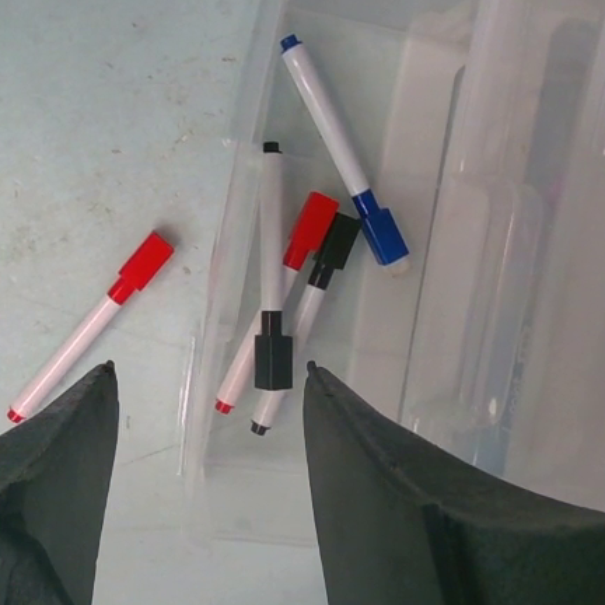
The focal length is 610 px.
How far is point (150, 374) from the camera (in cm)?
28.1
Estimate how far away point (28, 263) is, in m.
0.266
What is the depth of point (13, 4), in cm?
24.7
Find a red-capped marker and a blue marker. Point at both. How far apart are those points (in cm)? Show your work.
Red-capped marker: pixel (156, 251), depth ≈ 26.1 cm
Blue marker: pixel (383, 234), depth ≈ 26.0 cm
Difference across the image ≈ 9.8 cm
Depth difference = 26.1 − 26.0 = 0.1 cm
Distance = √(difference across the image² + depth difference²) = √(9.8² + 0.1²) = 9.8 cm
